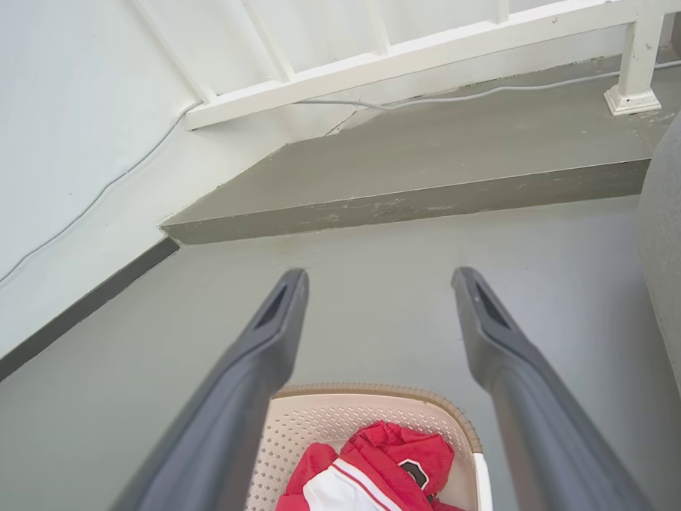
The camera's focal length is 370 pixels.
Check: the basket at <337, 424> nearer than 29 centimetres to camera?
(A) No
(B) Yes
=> (A)
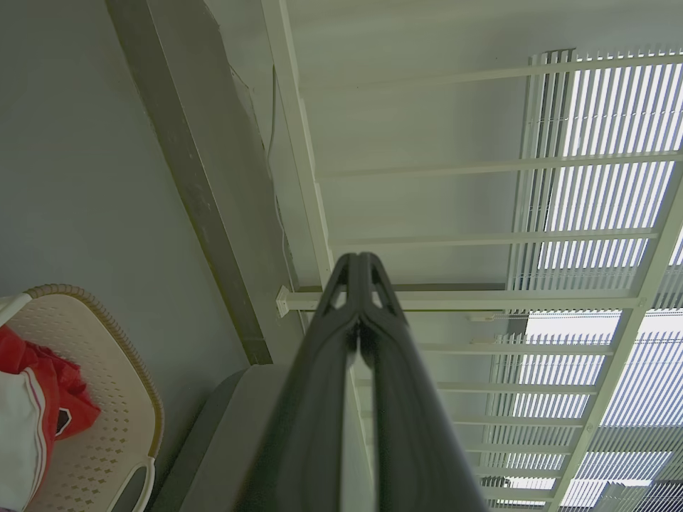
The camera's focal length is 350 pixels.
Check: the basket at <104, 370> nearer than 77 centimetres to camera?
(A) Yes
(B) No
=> (A)
